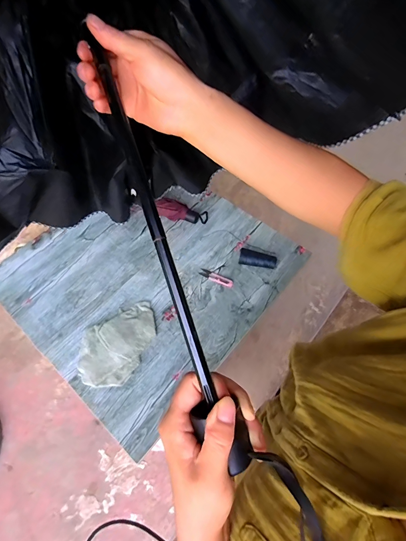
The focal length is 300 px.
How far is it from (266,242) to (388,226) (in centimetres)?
62.1

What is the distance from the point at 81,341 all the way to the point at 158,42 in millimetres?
692

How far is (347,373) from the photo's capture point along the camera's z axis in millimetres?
289

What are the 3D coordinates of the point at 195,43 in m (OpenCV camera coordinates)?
(-0.012, -0.360, 0.476)

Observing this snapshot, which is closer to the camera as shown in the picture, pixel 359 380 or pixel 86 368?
pixel 359 380

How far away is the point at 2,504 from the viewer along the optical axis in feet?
3.420

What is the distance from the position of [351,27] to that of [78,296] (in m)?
0.799

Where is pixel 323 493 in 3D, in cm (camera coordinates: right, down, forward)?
(8.8, 16.3, 22.6)

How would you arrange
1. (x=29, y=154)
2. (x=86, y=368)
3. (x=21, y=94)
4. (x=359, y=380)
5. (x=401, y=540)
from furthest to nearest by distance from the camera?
(x=86, y=368)
(x=29, y=154)
(x=21, y=94)
(x=359, y=380)
(x=401, y=540)

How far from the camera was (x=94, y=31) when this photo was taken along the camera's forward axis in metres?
0.263

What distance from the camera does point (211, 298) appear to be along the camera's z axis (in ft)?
2.706

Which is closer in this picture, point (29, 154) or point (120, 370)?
point (29, 154)

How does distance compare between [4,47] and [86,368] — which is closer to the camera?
[4,47]

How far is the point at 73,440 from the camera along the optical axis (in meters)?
1.123

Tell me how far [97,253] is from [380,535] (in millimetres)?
859

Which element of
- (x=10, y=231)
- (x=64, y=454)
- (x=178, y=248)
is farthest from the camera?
(x=64, y=454)

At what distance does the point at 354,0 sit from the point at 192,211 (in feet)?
2.095

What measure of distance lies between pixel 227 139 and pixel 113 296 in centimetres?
63.1

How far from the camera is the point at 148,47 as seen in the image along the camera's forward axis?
0.263m

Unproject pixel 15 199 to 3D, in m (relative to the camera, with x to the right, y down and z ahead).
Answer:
(-0.330, -0.125, 0.534)

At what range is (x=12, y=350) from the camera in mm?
1248

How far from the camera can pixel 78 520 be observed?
101.0 centimetres

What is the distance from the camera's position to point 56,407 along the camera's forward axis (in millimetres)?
1168
